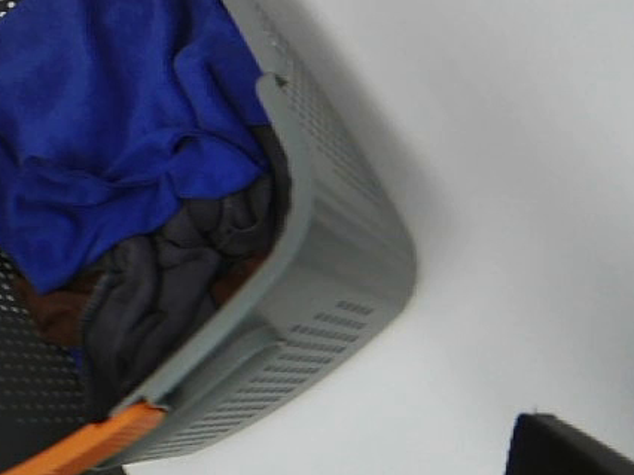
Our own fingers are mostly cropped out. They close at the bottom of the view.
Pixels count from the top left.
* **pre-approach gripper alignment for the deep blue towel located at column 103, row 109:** left 7 centimetres, up 0 centimetres
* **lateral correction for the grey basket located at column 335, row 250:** right
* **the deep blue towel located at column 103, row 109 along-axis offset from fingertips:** 41 centimetres
